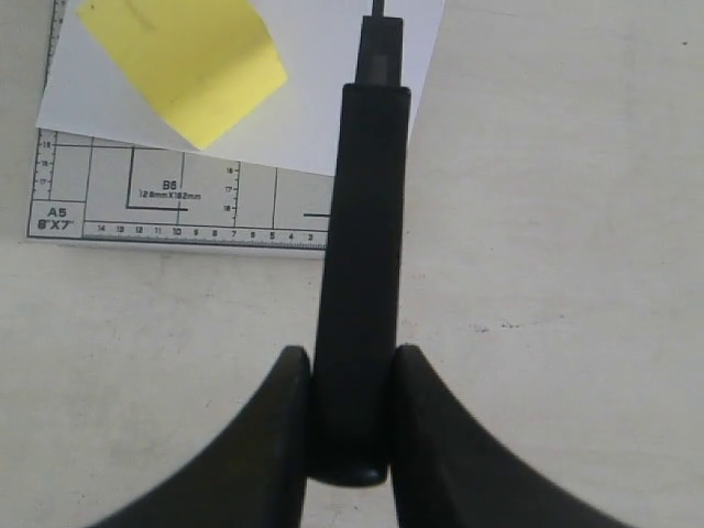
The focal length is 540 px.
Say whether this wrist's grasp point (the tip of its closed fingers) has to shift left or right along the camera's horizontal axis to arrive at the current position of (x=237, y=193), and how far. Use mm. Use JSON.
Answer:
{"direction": "left", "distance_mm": 59}

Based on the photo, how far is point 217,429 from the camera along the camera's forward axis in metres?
0.309

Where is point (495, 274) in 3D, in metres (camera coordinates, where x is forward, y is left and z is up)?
(0.308, -0.083, -0.020)

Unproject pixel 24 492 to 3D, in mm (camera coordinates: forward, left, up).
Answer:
(312, 186, -144)

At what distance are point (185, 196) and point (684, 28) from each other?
301mm

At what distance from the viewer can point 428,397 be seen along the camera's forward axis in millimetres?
90

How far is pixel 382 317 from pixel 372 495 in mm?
42

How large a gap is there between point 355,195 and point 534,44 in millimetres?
258

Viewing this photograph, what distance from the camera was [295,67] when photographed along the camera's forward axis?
0.962 ft

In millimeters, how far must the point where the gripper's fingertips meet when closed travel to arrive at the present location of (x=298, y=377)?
24

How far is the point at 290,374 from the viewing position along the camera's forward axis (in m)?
0.101

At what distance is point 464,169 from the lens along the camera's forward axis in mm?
318

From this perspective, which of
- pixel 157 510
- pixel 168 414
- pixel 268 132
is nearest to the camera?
pixel 157 510

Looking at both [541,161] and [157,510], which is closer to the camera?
[157,510]

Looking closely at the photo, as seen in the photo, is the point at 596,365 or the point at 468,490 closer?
the point at 468,490

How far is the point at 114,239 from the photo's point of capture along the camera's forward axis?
0.288m

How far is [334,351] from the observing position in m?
0.105

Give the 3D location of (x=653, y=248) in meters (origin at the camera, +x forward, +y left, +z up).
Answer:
(0.304, -0.169, -0.004)

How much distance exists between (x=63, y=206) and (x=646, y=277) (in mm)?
319

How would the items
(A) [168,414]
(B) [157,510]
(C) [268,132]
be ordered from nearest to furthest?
(B) [157,510], (C) [268,132], (A) [168,414]

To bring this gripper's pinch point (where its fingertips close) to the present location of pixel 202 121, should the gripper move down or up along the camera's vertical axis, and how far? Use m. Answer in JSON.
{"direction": "up", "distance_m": 0.089}

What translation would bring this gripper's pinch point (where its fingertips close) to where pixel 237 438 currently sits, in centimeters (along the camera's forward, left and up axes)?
(-4.2, 1.6, 0.3)

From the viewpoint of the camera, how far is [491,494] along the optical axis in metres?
0.065

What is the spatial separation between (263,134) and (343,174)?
0.602ft

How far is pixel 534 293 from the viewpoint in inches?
12.03

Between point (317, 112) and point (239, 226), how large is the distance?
0.239 feet
